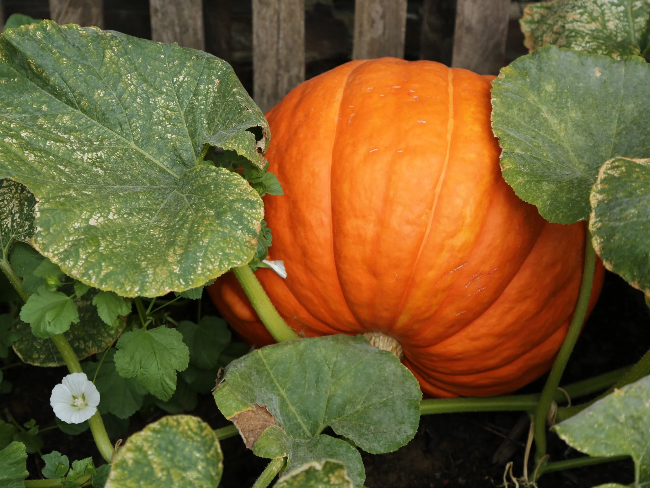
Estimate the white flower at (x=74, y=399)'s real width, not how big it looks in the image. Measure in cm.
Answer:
about 5.7 centimetres
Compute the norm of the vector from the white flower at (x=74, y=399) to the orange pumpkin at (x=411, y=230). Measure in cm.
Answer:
about 43.1 centimetres
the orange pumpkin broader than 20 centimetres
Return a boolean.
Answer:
true
